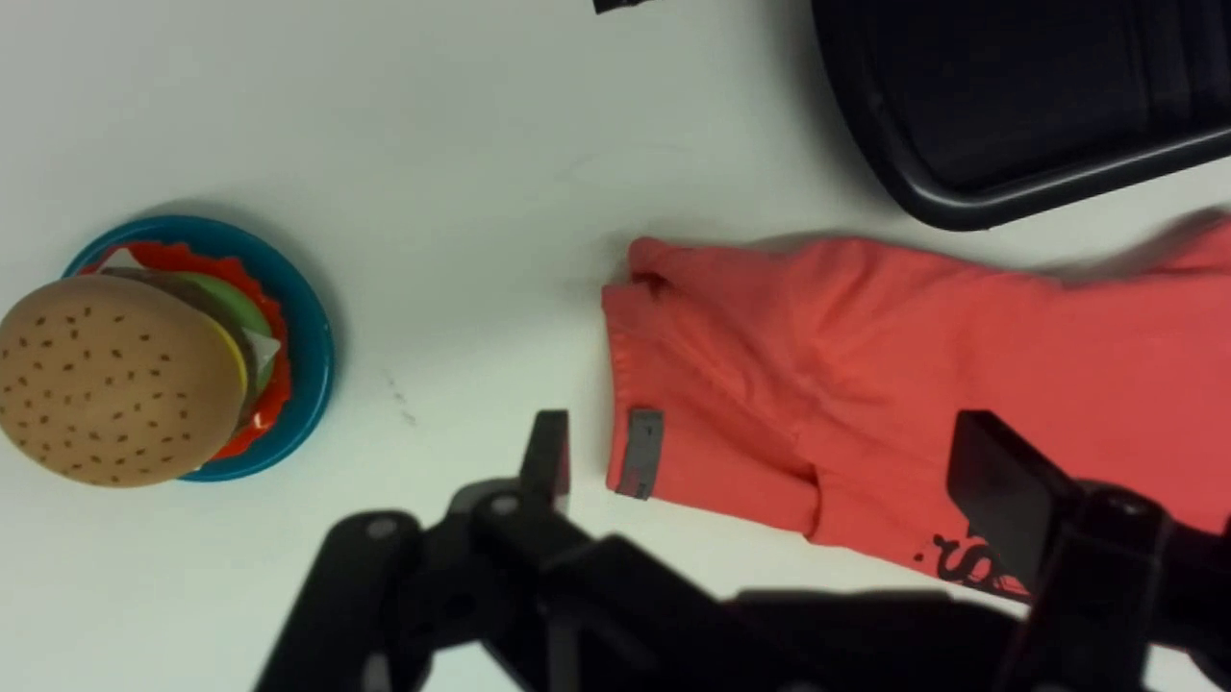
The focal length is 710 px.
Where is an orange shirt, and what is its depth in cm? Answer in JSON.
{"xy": [915, 375], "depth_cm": 26.9}
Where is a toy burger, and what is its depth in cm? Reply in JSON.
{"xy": [125, 384], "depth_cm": 20.1}
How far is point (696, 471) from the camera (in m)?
0.27
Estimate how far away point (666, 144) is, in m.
0.27
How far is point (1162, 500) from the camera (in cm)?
27.2
